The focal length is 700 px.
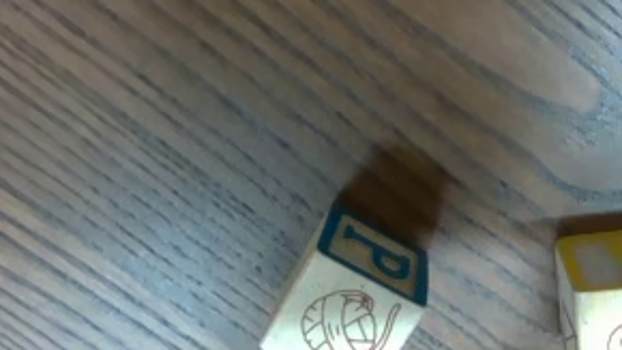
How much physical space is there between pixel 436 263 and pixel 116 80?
9.7cm

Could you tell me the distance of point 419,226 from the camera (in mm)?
186

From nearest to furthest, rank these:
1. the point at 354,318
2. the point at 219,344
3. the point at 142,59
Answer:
the point at 354,318, the point at 142,59, the point at 219,344

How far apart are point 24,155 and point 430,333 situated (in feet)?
0.40

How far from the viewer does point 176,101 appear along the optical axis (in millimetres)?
186

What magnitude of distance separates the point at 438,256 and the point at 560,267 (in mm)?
33

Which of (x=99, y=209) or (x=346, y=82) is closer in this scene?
(x=346, y=82)

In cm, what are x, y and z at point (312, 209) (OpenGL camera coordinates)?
(0.1, -0.9, -19.0)

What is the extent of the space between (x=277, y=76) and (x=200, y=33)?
2.2 centimetres

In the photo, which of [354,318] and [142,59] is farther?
[142,59]

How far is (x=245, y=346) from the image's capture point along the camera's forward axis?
8.18 inches

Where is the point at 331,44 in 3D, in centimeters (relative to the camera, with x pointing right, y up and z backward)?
(0.6, 3.3, -17.4)

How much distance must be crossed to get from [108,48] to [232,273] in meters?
0.07

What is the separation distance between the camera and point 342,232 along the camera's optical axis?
6.81 inches

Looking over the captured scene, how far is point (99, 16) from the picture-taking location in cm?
18.3

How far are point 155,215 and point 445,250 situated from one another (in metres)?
0.08

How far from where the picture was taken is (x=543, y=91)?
6.61 inches

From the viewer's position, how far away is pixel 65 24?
18.5 cm

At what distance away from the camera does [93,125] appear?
193 millimetres

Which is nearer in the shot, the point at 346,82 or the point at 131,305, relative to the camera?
the point at 346,82

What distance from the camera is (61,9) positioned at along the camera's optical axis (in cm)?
18.4

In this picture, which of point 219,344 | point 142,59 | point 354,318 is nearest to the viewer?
point 354,318

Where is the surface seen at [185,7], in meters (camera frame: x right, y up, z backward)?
(-0.031, 0.042, -0.178)
